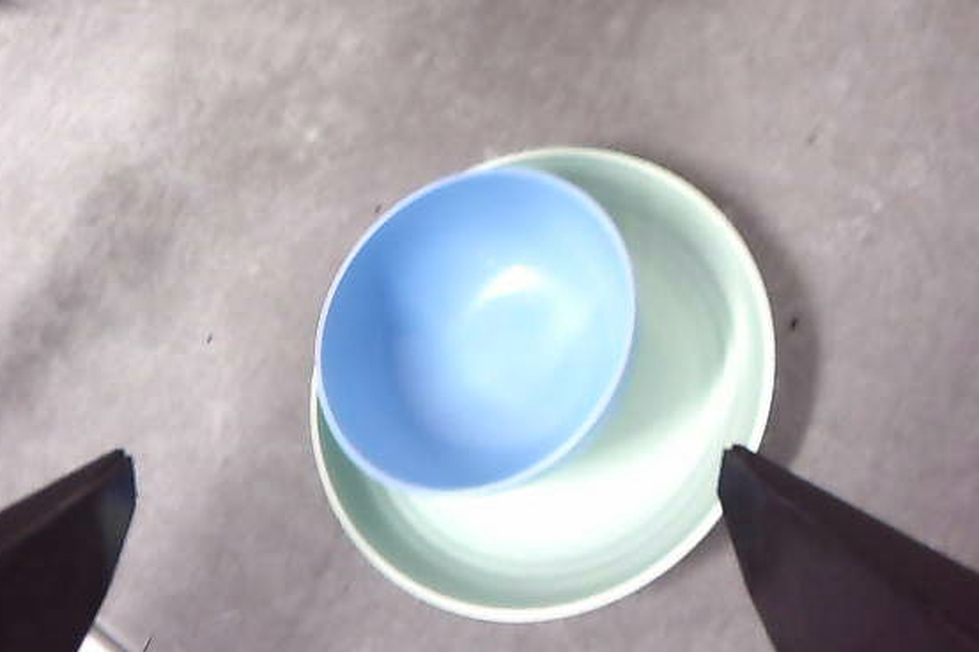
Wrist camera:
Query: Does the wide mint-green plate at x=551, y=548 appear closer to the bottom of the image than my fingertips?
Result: yep
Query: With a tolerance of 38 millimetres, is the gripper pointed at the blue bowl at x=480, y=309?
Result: nope
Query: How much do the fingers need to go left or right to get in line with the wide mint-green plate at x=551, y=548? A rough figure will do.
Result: right by 49 millimetres
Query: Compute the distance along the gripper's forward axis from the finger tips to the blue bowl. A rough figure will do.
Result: 238 millimetres
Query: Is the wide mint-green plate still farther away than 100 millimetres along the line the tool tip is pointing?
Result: yep
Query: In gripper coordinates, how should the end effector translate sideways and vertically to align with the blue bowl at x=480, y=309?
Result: right by 25 millimetres, then down by 75 millimetres
